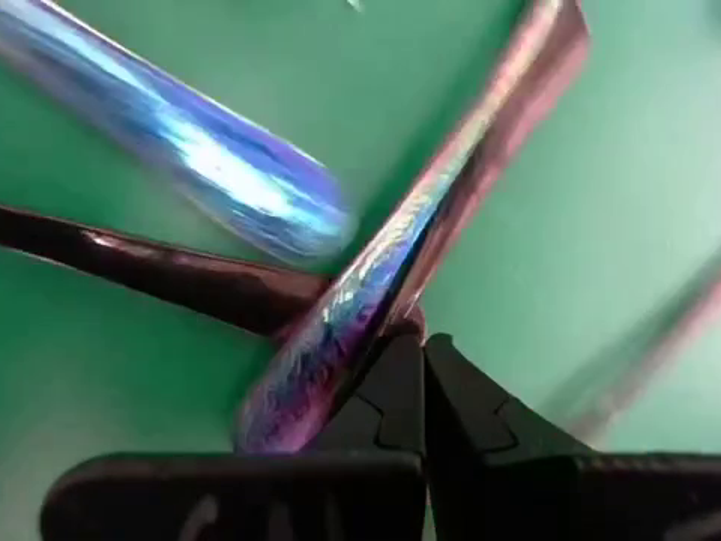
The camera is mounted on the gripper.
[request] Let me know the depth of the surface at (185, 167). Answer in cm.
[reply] 8.3cm
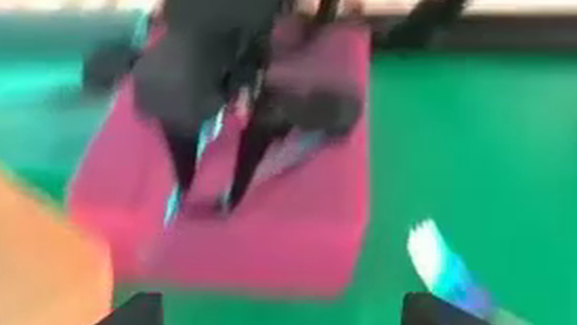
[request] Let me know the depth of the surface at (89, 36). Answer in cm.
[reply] 66.5cm
